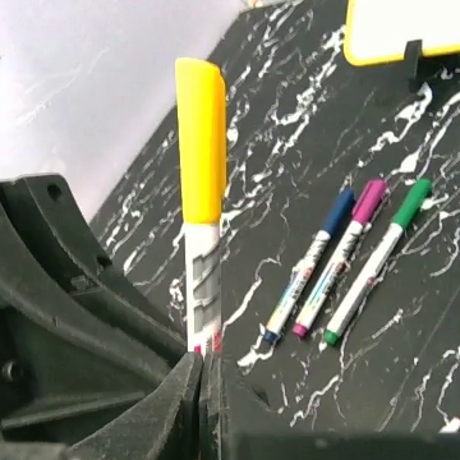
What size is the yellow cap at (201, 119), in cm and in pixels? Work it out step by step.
Real size ~ 4.1 cm
Opposite edges: (199, 60), (207, 222)
Size in pixels = sqrt((207 - 199)**2 + (222 - 60)**2) = 162 px
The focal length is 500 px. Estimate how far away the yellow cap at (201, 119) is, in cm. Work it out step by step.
Depth = focal length * real size / size in pixels = 500 * 4.1 / 162 = 12.7 cm
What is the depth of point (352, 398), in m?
0.327
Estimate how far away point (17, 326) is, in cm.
16.3
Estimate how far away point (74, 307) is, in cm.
15.8
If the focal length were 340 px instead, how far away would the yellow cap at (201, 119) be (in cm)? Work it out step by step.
Depth = focal length * real size / size in pixels = 340 * 4.1 / 162 = 8.6 cm
